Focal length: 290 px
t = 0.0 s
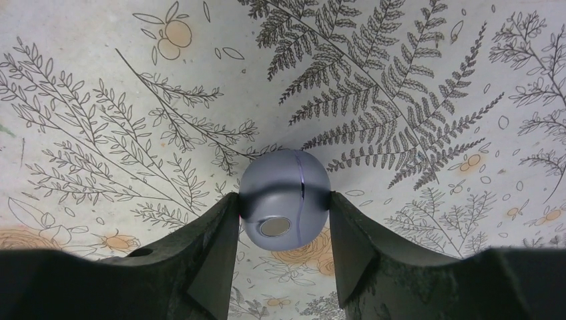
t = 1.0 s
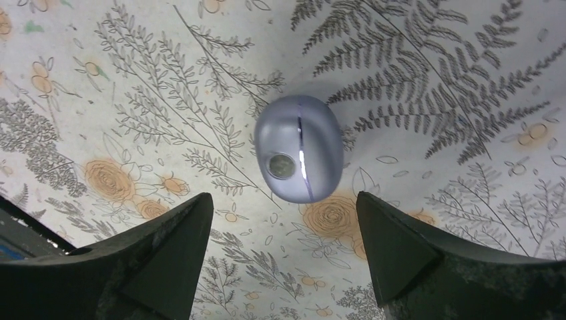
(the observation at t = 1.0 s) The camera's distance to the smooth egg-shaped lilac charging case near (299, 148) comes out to 5.8 inches.
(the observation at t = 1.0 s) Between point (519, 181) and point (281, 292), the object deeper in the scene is point (281, 292).
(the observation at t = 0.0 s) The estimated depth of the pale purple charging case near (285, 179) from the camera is 5.2 inches.
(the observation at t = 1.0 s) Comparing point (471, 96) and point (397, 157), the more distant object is point (397, 157).
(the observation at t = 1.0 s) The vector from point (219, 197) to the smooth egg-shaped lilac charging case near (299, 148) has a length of 3.6 inches.
